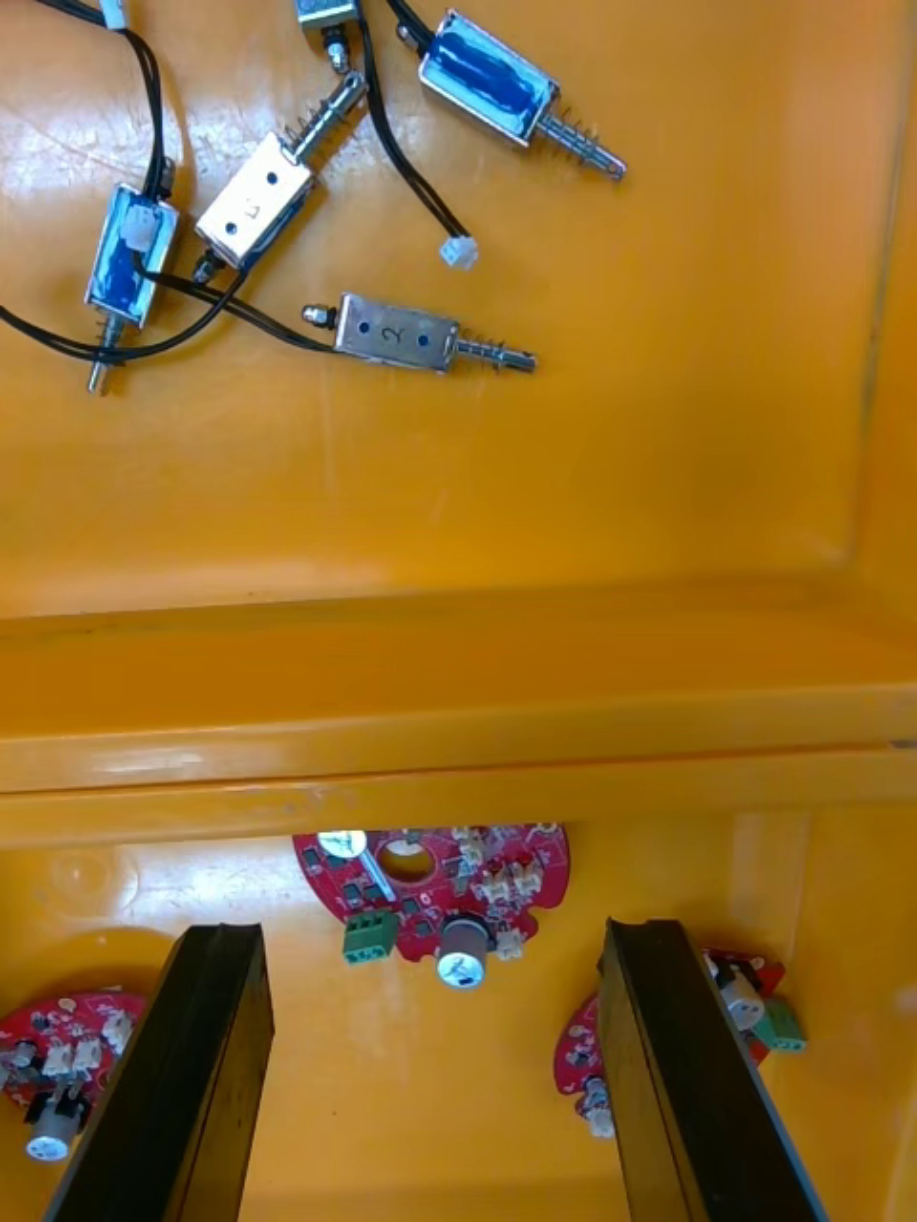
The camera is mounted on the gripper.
Q: Before I pick it up, is the small green connector at [367, 936] wider than 40 millimetres? Answer yes or no.
A: No.
Q: I'd like the distance from the camera to the round red circuit board at [495, 875]. (in millimeters)
A: 245 millimetres.
